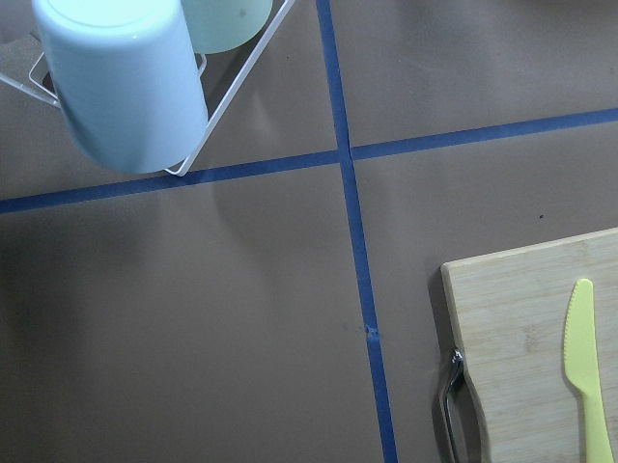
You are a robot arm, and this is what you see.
Pixel 104,176 is how far from the camera (inches)? No need to be exact.

13 inches

I'd like the distance from the camera to pixel 201,328. Answer in inches. No need to be exact.

13 inches

Depth of pixel 364,190 from the viewer (inches)? No need to be exact.

13 inches

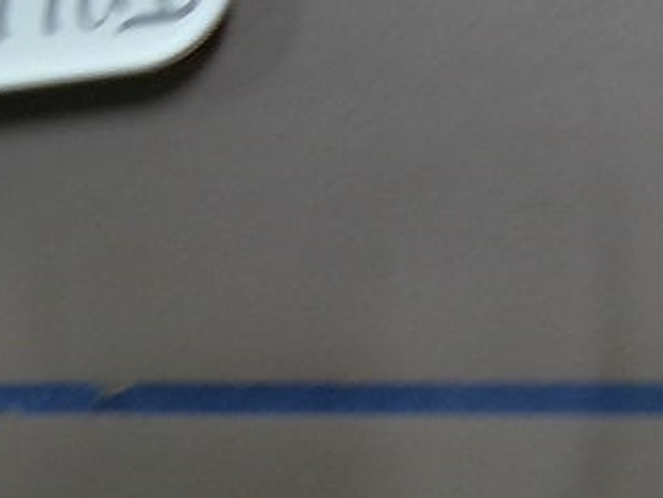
Pixel 449,249 is how far from the camera (inches)? No need to be exact.

11 inches

I'd like the distance from the camera to pixel 51,313. Answer in inches. No need to be exact.

12 inches

Depth of pixel 278,176 from the viewer (inches)? No need to be exact.

12 inches

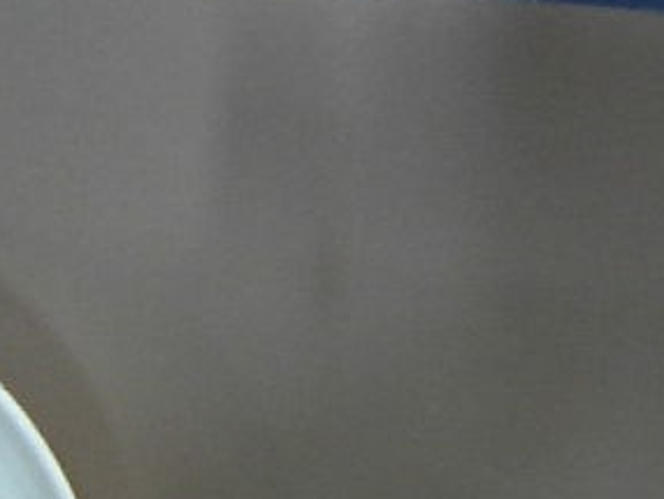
Pixel 551,483 is how far from the camera (inches)? No need to be exact.

11 inches

I'd like the distance from the camera to pixel 558,275. Answer in inches. No need to be exact.

11 inches

Depth of pixel 542,402 from the viewer (inches)? No need to be exact.

11 inches

